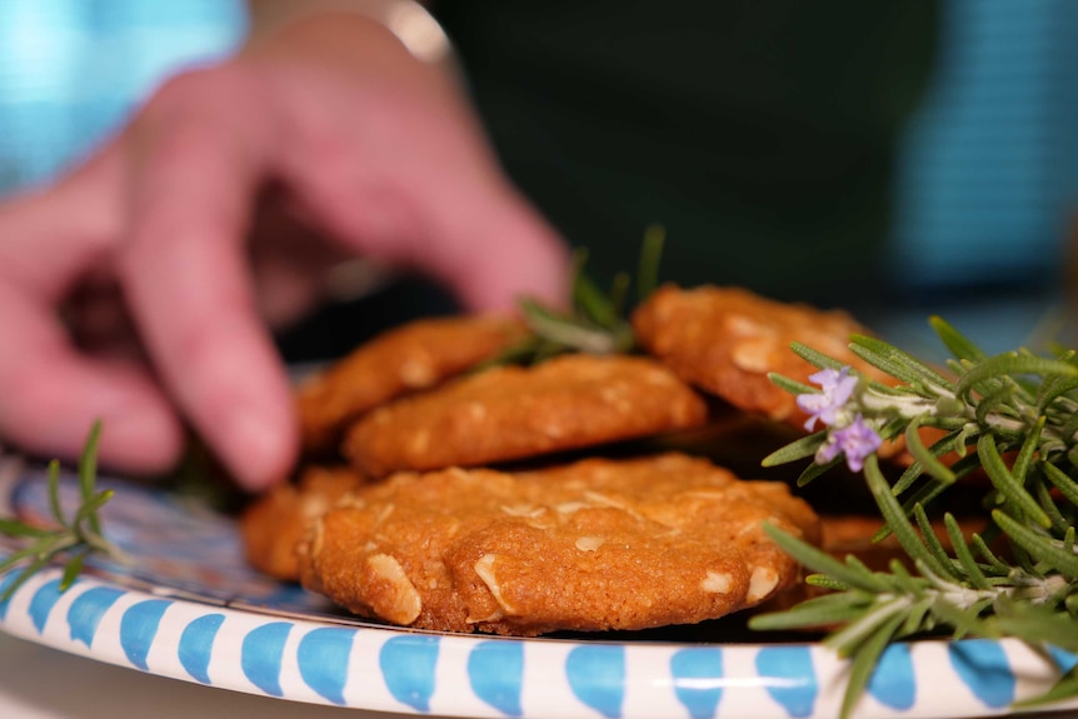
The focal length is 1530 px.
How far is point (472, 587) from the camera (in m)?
0.21
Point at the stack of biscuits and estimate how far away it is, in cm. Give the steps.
Position in the image: (547, 475)
Endpoints: (241, 525), (872, 375)
Span in the image = sqrt((872 - 241)**2 + (525 - 375)**2) = 649 px
Actual span ~ 10.2 cm
Depth = focal length * actual span / span in the image = 1530 * 10.2 / 649 = 24.0 cm
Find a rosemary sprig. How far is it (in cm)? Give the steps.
Position in the image: (587, 313)
Endpoints: (477, 368), (664, 240)
Span in the image = sqrt((664 - 477)**2 + (368 - 240)**2) = 227 px
Actual span ~ 4.4 cm
Depth = focal length * actual span / span in the image = 1530 * 4.4 / 227 = 29.7 cm
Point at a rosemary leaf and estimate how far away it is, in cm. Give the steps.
Position in the image: (1008, 482)
Endpoints: (977, 440), (1044, 527)
Span in the image = sqrt((1044 - 977)**2 + (527 - 440)**2) = 110 px
Actual span ~ 1.3 cm
Depth = focal length * actual span / span in the image = 1530 * 1.3 / 110 = 18.1 cm
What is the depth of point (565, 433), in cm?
24.2
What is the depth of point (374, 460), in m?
0.26
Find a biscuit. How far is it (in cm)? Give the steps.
Position in the image: (555, 547)
Endpoints: (300, 558), (814, 535)
Span in the image = sqrt((814 - 300)**2 + (558 - 535)**2) = 515 px
Actual span ~ 7.3 cm
Depth = focal length * actual span / span in the image = 1530 * 7.3 / 515 = 21.7 cm
